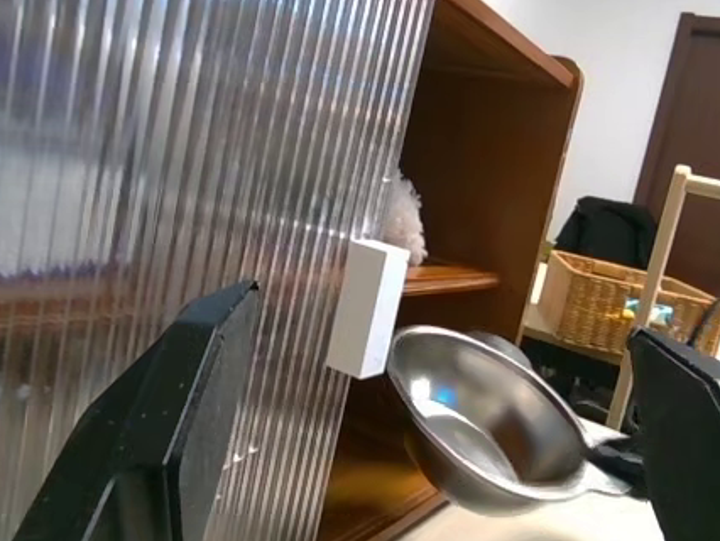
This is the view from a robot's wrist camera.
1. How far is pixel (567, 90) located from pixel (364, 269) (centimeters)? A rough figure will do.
25 cm
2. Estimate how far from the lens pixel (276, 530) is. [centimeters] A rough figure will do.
30 cm
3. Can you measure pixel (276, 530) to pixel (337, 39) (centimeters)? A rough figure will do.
21 cm
